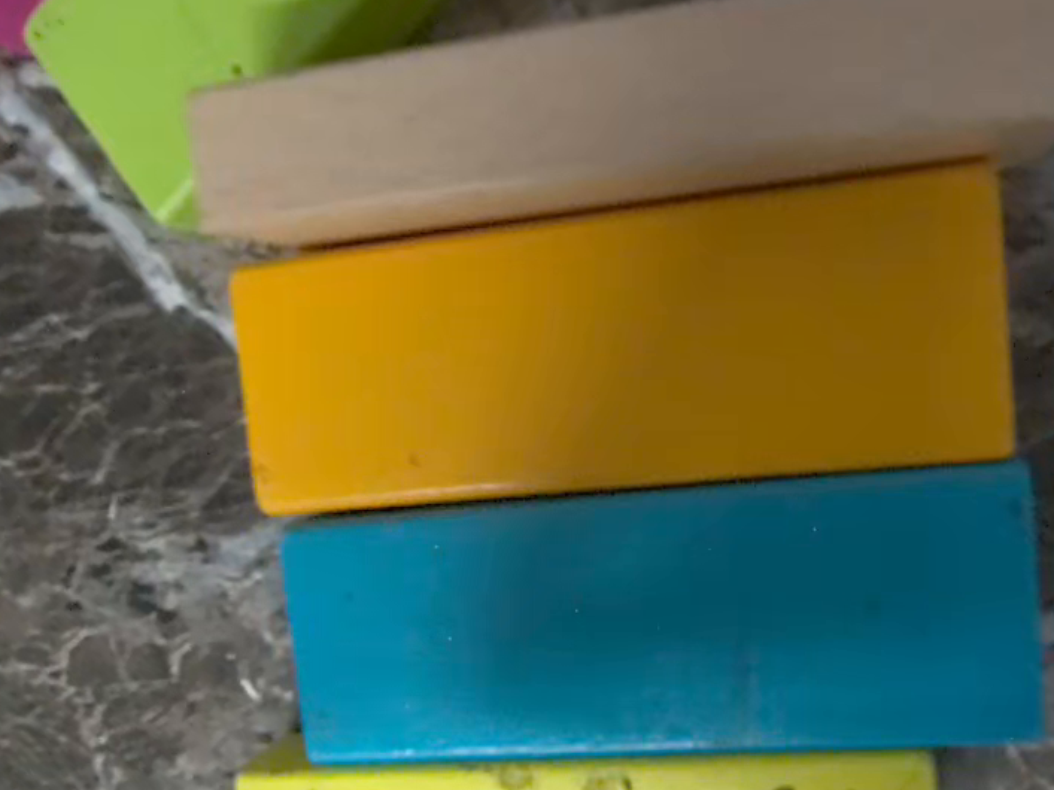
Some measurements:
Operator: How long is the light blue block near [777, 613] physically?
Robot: 9 cm
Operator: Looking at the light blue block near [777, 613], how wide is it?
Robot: 3 cm
